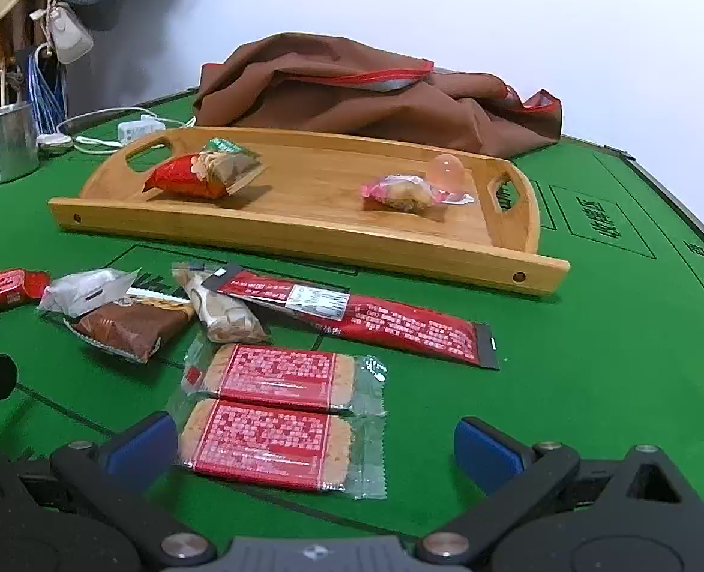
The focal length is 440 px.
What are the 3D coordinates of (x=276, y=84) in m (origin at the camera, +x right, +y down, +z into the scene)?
(-0.084, -0.235, 0.479)

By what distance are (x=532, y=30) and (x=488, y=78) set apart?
0.335 m

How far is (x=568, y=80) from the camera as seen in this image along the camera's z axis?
784 mm

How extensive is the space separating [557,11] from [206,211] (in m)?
0.855

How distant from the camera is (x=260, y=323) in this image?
0.227 m

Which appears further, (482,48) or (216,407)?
(482,48)

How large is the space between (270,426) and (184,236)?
17.6 cm

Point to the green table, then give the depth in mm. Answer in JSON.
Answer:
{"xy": [623, 376], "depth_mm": 217}

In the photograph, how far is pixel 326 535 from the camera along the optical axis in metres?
0.133

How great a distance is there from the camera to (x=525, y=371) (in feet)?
0.709

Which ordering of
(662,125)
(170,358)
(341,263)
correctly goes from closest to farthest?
(170,358) → (341,263) → (662,125)

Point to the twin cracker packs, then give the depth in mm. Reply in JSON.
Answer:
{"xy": [284, 415], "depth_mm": 169}

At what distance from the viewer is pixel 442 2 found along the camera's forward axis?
2.550 feet

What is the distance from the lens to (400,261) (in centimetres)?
27.4

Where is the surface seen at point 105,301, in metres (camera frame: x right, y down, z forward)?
(-0.123, 0.006, 0.200)

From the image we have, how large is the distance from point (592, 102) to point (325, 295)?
34.08 inches

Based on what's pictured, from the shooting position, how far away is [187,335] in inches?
8.37

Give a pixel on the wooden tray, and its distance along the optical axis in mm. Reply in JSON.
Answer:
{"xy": [305, 238], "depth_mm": 277}

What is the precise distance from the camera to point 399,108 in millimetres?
464

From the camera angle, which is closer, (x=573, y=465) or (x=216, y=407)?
(x=573, y=465)
